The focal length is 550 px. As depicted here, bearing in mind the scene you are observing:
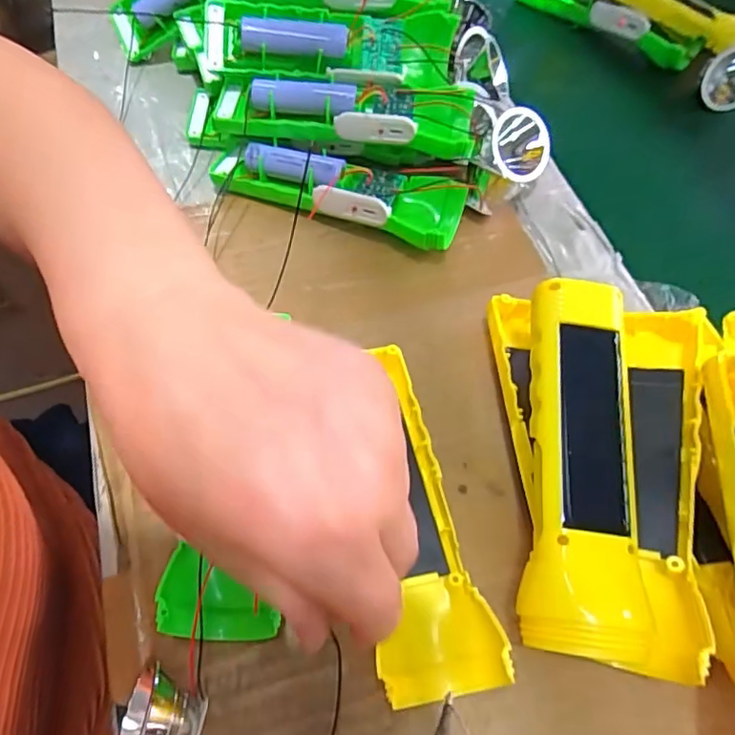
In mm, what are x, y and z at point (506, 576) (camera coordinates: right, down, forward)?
(63, 97, 259)

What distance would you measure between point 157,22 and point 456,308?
32.9 centimetres

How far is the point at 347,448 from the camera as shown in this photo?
0.15m

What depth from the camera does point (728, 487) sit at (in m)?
0.23

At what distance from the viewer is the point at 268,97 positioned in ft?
1.12

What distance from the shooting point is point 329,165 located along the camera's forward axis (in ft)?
1.12

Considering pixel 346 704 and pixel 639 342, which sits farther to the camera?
pixel 639 342

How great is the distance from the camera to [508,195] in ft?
1.17

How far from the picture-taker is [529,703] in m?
0.24

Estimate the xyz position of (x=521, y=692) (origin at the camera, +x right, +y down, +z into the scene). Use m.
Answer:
(0.064, 0.139, 0.237)

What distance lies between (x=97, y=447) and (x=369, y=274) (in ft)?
0.60

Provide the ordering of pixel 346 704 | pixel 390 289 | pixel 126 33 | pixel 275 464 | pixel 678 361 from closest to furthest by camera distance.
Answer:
pixel 275 464 → pixel 346 704 → pixel 678 361 → pixel 390 289 → pixel 126 33

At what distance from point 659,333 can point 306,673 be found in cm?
23.7

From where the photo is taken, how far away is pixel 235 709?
0.22 meters

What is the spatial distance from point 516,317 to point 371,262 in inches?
3.62

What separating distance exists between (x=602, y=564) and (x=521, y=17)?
1.677 feet

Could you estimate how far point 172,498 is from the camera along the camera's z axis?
159 mm

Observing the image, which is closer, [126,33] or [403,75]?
[403,75]

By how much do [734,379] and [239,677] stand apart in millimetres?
259

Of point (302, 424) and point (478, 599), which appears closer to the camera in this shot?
point (302, 424)

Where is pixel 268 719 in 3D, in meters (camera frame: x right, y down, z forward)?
(-0.042, 0.147, 0.222)

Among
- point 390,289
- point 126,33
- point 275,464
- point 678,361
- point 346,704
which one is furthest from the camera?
point 126,33

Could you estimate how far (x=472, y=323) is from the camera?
33.1 cm
